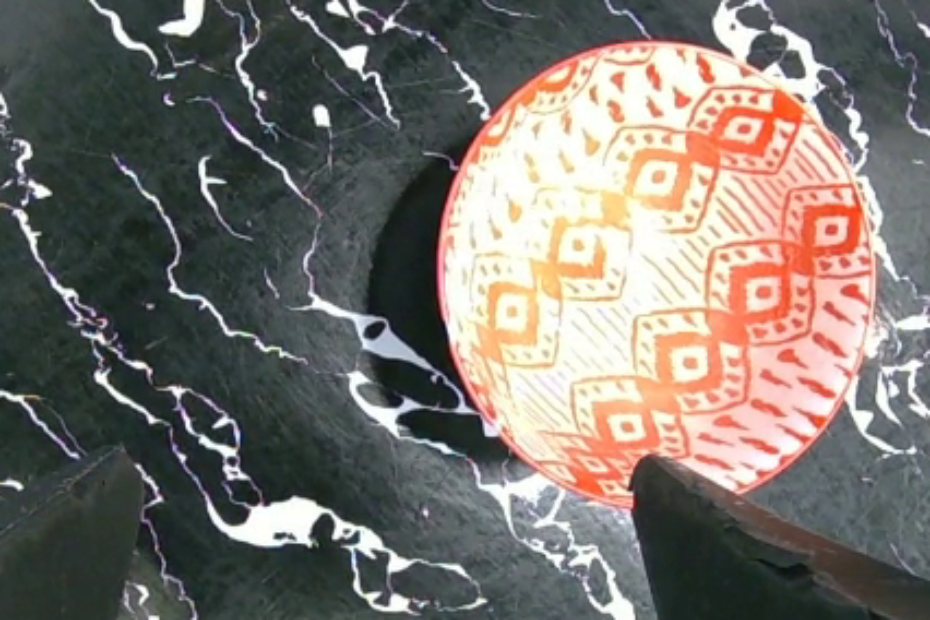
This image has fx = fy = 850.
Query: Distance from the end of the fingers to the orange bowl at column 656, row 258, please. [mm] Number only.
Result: 146
